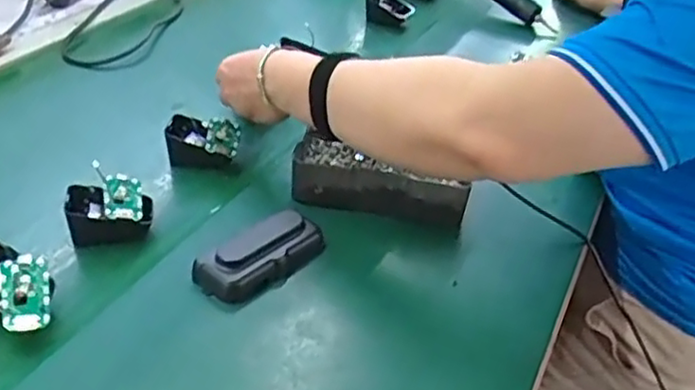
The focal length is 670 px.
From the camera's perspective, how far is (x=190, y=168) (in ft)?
2.174

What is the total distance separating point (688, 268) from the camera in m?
0.644

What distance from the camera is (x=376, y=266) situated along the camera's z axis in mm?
579

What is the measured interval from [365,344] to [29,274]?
251mm

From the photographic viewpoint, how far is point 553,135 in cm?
48.7

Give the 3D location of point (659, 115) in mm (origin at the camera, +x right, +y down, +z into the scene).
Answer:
(224, -57, 482)

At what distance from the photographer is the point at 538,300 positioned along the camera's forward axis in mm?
550

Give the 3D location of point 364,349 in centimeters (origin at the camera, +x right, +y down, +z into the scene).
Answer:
(1.2, 11.3, 49.0)

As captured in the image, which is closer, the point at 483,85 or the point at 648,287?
the point at 483,85

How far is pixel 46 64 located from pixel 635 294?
759 millimetres

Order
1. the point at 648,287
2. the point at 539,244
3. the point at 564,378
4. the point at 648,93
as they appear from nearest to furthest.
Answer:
the point at 648,93
the point at 539,244
the point at 648,287
the point at 564,378

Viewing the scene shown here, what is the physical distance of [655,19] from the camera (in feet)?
1.600

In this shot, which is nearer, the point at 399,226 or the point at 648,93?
the point at 648,93

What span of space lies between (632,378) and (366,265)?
36.0 cm

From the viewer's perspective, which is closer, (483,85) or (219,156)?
(483,85)

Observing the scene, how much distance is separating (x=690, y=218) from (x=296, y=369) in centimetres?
39.4

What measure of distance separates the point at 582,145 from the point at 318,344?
0.793ft

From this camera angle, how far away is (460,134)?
48.9 cm

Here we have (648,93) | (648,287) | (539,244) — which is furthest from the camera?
(648,287)

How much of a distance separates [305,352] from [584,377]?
41.3 centimetres

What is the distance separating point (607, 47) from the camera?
1.588 ft

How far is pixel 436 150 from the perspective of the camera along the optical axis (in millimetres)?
503

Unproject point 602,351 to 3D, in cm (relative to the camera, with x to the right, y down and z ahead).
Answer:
(27.7, 17.0, 72.9)
